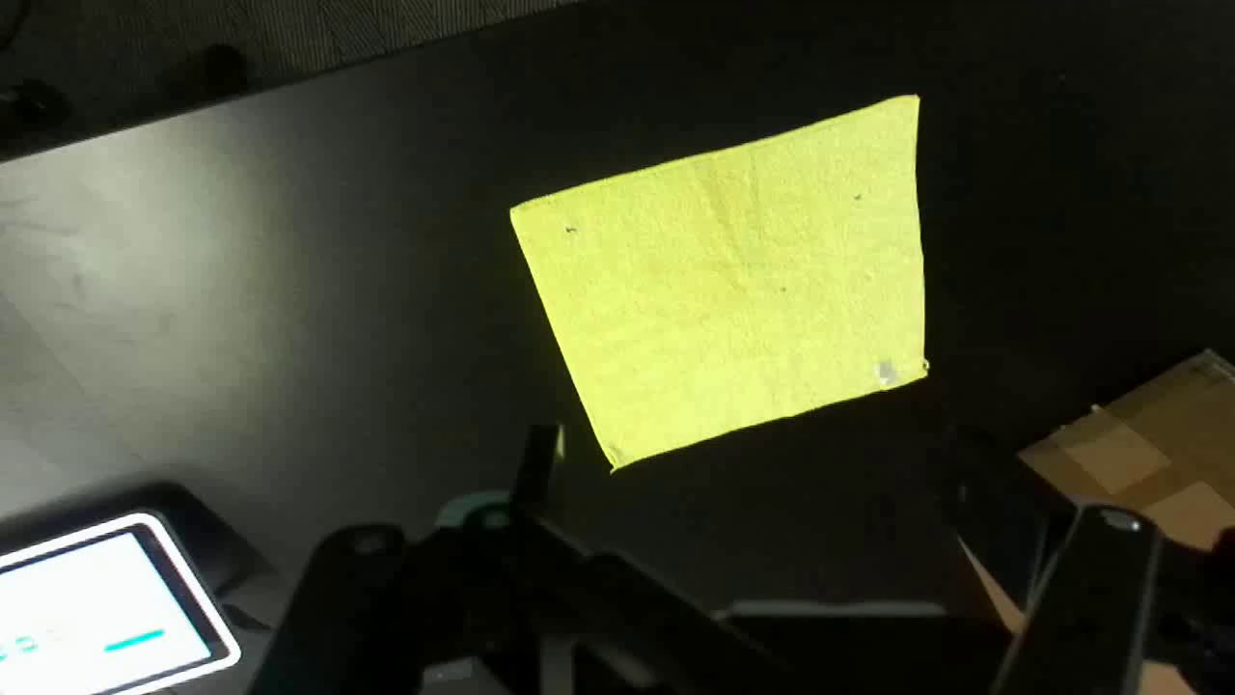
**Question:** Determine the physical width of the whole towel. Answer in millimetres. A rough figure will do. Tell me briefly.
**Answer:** Maybe 337 mm.

